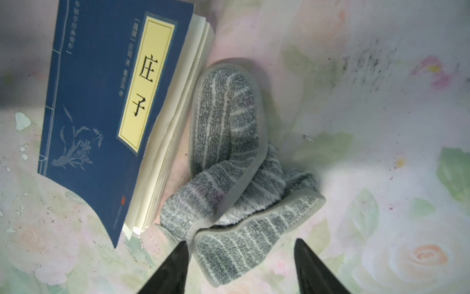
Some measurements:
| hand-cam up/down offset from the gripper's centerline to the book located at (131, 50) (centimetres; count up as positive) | +9.5 |
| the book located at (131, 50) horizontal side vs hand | left |
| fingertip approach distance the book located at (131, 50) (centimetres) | 8.4 |
